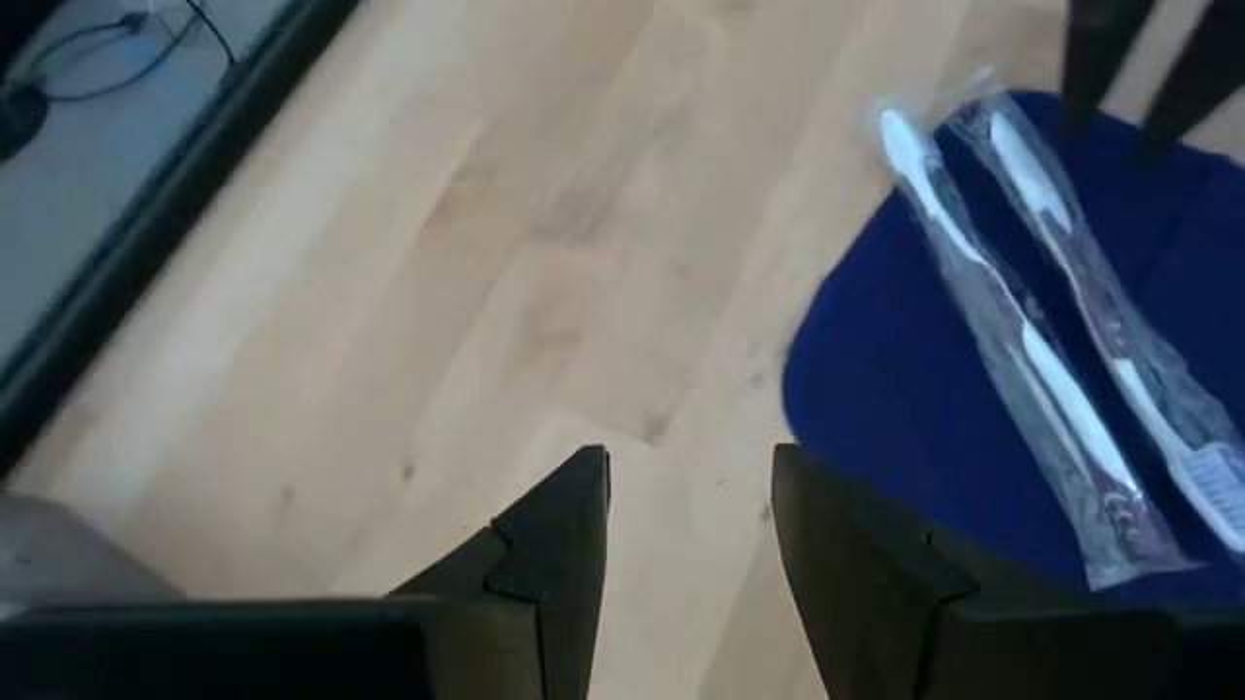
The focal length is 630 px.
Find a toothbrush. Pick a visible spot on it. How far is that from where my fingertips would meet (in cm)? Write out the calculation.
Where the fingertips would meet: pixel (686, 466), depth ≈ 11.0 cm
Toothbrush: pixel (915, 158), depth ≈ 26.2 cm
Forward = object depth − fingertip depth = 26.2 − 11.0 = 15.2 cm
Right of the fingertips ≈ 11.0 cm
Down from the fingertips ≈ -10.2 cm
Straight-line distance = √(forward² + right² + down²) = √(15.2² + 11.0² + (-10.2)²) = 21.4 cm
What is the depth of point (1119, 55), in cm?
19.8
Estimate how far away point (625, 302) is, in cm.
25.9
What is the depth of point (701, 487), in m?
0.23
